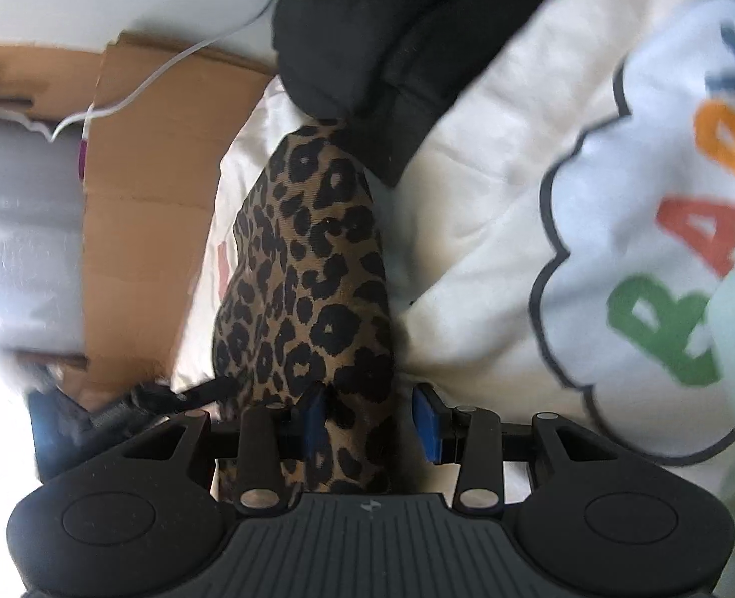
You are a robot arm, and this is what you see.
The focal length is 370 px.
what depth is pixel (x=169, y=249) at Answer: 0.562 m
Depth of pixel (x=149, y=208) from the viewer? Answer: 0.480 m
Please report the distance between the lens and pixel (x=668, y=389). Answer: 0.081 m
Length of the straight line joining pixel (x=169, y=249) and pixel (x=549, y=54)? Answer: 0.601 m
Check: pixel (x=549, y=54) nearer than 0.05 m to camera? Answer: No
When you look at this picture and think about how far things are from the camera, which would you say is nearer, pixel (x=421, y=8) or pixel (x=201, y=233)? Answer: Pixel (x=421, y=8)
